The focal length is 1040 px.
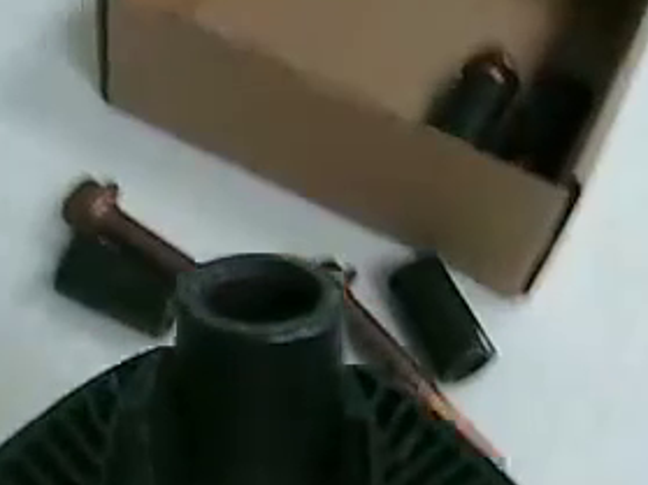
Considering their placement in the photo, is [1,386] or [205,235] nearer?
[1,386]

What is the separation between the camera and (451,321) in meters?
0.295

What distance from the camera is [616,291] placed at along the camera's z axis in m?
0.329

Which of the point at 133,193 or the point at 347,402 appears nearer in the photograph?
the point at 347,402

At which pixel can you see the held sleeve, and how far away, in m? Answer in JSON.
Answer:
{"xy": [252, 416], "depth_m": 0.122}

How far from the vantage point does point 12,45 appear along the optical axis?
35.3cm

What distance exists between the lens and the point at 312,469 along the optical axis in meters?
0.129

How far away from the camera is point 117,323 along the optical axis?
29.5 cm

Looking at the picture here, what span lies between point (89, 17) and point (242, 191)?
0.093 metres

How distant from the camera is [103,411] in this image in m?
0.120

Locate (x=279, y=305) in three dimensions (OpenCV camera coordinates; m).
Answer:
(-0.006, 0.008, 0.134)

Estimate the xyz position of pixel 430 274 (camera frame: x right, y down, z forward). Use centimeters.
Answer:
(3.1, 0.9, 30.3)

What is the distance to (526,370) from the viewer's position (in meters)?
0.306

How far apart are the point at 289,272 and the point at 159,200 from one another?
0.648 ft

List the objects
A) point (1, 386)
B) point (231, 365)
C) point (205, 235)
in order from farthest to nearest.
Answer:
1. point (205, 235)
2. point (1, 386)
3. point (231, 365)

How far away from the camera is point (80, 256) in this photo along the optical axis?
0.291 m

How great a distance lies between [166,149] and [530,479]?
0.151 metres

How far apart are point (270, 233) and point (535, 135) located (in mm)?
93
